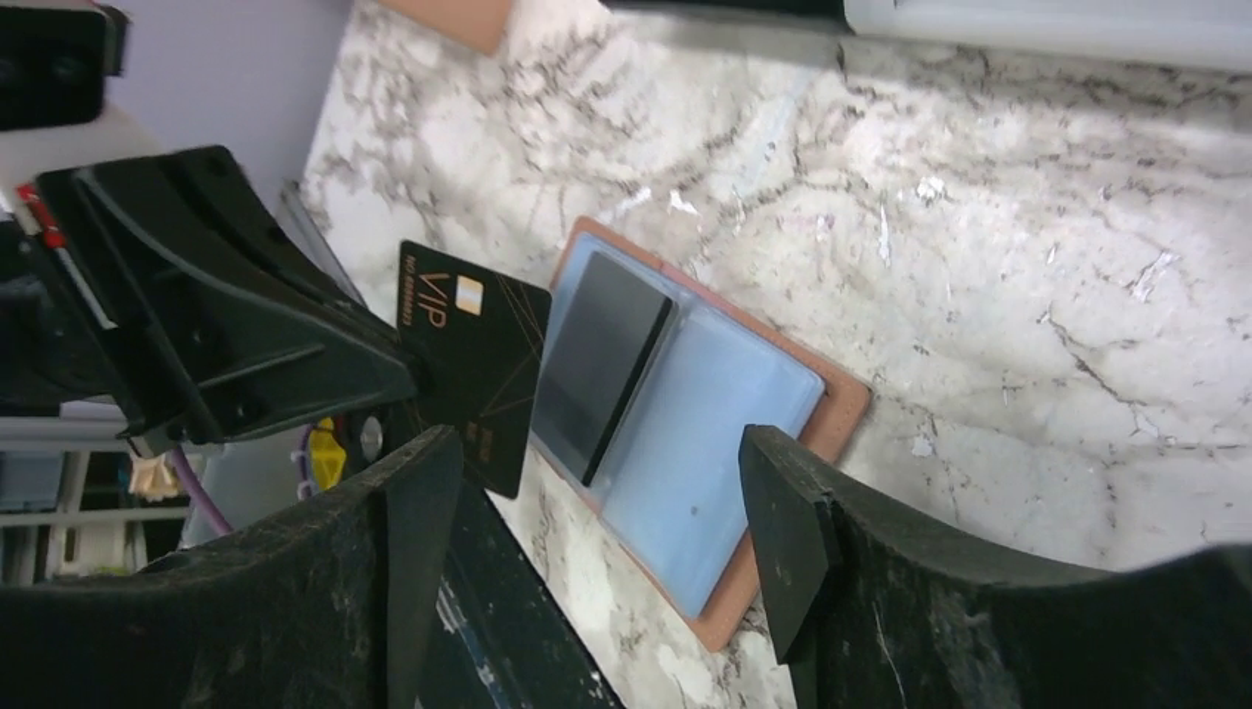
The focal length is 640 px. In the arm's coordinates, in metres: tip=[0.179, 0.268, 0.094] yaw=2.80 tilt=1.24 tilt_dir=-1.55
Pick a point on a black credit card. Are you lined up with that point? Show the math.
Black credit card: pixel (471, 313)
Spot straight below the gripper: (795, 451)
Gap right in the picture ≈ -0.063 m
Gap up in the picture ≈ 0.043 m
Picture right, in the arm's axes = (cos(yaw), sin(yaw)) = (cos(2.80), sin(2.80)) = (-0.942, 0.335)
Picture up, in the arm's axes = (-sin(yaw), cos(yaw)) = (-0.335, -0.942)
Move = gap right × picture right + gap up × picture up = -0.063 × (-0.942, 0.335) + 0.043 × (-0.335, -0.942) = (0.045, -0.062) m
Target = tip + move = (0.179, 0.268) + (0.045, -0.062) = (0.224, 0.206) m
Distance to move = √(0.045² + (-0.062)²) = 0.077 m
Lined up (within 0.02 m)? 0.077 ≥ 0.02, so no
